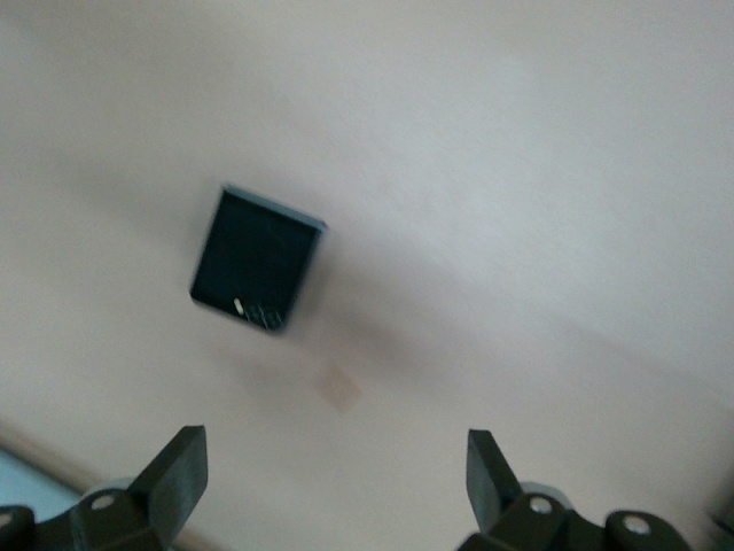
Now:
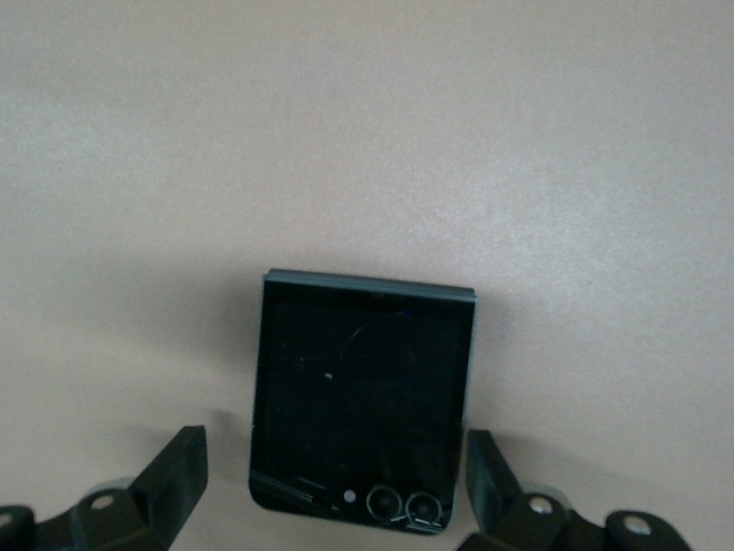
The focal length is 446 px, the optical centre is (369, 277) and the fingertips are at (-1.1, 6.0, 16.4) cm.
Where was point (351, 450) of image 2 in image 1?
[244, 282]
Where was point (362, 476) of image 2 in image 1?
[247, 295]
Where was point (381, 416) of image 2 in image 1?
[263, 269]
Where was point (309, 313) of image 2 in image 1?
[242, 211]
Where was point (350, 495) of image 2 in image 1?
[237, 302]
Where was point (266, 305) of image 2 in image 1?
[221, 204]
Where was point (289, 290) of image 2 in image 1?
[235, 199]
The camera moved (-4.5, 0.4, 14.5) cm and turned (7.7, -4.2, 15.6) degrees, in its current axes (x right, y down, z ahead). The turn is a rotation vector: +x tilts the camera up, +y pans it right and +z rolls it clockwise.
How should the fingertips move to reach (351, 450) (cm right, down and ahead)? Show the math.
Same point in image 1: (244, 282)
Lens distortion: small
Without the rotation = (244, 282) rotated by (-7.7, 4.2, -15.6) degrees = (291, 370)
Shift in y = 370 − 450 = -80 px
Pixels from centre = 370 − 277 = 93 px
Depth = (focal length × move down − pixels from centre × move ahead) ÷ shift = (446 × 0.4 − 93 × 14.5) ÷ (-80) = (178.4 − 1348.5) ÷ (-80) = -1170.1 ÷ (-80) = 14.6 cm
Right of the camera = (x − centre x) × depth ÷ focal length = (351 − 369) × 14.6 ÷ 446 = -0.6 cm
Down from the camera = (y − centre y) × depth ÷ focal length = (450 − 277) × 14.6 ÷ 446 = 5.7 cm
From the fingertips = (right, down, depth) − fingertips = (-0.6, 5.7, 14.6) − (-1.1, 6.0, 16.4) = (0.5, -0.3, -1.8) cm
Would the fingertips close on that exact spot? yes
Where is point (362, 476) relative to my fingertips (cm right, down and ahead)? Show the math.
Same point in image 1: (247, 295)
Lens distortion: small
Without the rotation = (247, 295) rotated by (-7.7, 4.2, -15.6) degrees = (297, 382)
Shift in y = 382 − 476 = -94 px
Pixels from centre = 382 − 277 = 105 px
Depth = (focal length × move down − pixels from centre × move ahead) ÷ shift = (446 × 0.4 − 105 × 14.5) ÷ (-94) = (178.4 − 1522.5) ÷ (-94) = -1344.1 ÷ (-94) = 14.3 cm
Right of the camera = (x − centre x) × depth ÷ focal length = (362 − 369) × 14.3 ÷ 446 = -0.2 cm
Down from the camera = (y − centre y) × depth ÷ focal length = (476 − 277) × 14.3 ÷ 446 = 6.4 cm
From the fingertips = (right, down, depth) − fingertips = (-0.2, 6.4, 14.3) − (-1.1, 6.0, 16.4) = (0.9, 0.4, -2.1) cm
Would the fingertips close on that exact spot? yes
